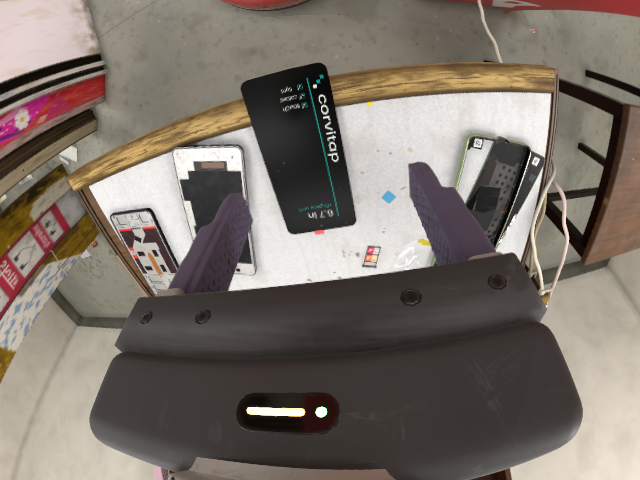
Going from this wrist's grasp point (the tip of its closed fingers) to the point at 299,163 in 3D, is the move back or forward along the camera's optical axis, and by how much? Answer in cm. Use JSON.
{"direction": "forward", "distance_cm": 9.8}

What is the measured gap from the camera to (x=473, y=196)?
0.262 meters

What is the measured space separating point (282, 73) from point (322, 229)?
0.517 ft

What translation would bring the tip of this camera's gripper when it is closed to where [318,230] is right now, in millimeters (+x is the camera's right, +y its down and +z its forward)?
(-5, 15, 145)

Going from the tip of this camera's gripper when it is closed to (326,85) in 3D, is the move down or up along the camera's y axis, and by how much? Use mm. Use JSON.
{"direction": "up", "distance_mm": 97}

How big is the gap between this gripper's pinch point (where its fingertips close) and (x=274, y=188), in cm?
12.6

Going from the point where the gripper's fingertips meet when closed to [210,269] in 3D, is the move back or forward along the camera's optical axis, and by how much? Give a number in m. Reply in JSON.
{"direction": "back", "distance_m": 0.042}

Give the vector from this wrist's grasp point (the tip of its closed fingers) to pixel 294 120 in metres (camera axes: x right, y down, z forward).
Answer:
(-0.024, -0.074, 0.073)

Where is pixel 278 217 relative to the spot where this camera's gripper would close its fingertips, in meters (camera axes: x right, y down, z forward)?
(-0.045, 0.002, 0.139)

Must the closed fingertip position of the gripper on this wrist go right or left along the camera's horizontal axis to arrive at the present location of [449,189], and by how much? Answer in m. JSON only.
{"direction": "right", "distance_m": 0.051}

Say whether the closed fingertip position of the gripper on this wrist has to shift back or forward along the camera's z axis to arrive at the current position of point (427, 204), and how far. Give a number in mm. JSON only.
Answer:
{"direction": "back", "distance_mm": 39}

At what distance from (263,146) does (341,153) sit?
69 mm

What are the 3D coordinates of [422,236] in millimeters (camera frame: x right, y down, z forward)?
(111, -4, 298)

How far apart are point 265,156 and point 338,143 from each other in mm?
66

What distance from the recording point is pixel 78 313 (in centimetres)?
181.2

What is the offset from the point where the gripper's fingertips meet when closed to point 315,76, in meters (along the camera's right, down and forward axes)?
(-0.007, -0.103, 0.049)

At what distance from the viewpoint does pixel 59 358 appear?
4.911ft

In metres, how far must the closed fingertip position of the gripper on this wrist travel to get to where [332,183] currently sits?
0.114

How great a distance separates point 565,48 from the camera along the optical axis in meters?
0.615

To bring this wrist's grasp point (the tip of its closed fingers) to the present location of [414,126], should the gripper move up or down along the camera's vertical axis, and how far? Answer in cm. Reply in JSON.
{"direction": "up", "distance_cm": 7.3}
